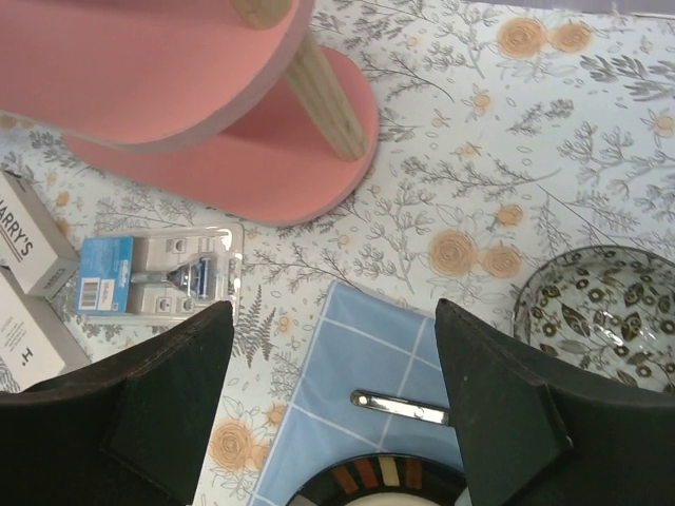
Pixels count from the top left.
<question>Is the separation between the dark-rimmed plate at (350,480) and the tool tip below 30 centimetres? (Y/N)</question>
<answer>Y</answer>
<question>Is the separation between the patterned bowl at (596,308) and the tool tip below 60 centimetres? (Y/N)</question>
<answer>Y</answer>
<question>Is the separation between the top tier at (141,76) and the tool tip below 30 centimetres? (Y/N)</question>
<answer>Y</answer>
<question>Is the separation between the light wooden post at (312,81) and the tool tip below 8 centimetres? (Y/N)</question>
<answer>N</answer>
